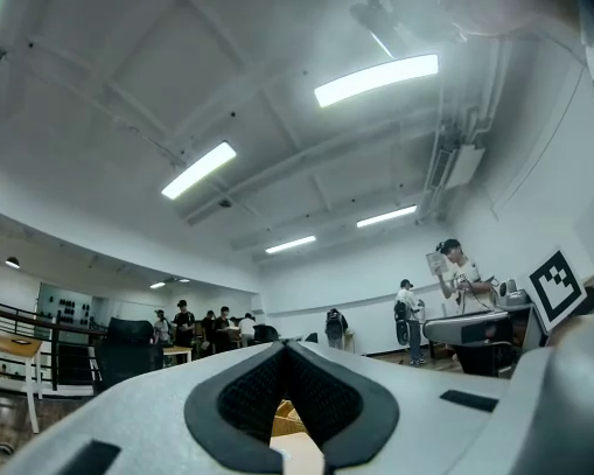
Input: What's the distance from my viewpoint to pixel (430, 222)? Answer in a sentence.
Output: I'd say 4.19 m.
Input: Depth difference? pixel (275, 280) vs. pixel (148, 123). Tell me briefly.
Output: Estimated 3.46 m.
Input: Determine whether pixel (368, 251) or pixel (251, 127) is closer to the camera. Answer in a sentence.
Output: The nearer one is pixel (251, 127).
Input: closest to cam between pixel (263, 172) and pixel (425, 342)? Tell me briefly.
Output: Going with pixel (263, 172).
Input: What distance separates pixel (251, 127) from pixel (430, 222)? Answer in a sentence.
Output: It comes to 4.71 m.
Input: Tell me the distance between pixel (425, 342) and pixel (368, 251). Tell me briefly.
Output: Approximately 2.67 m.
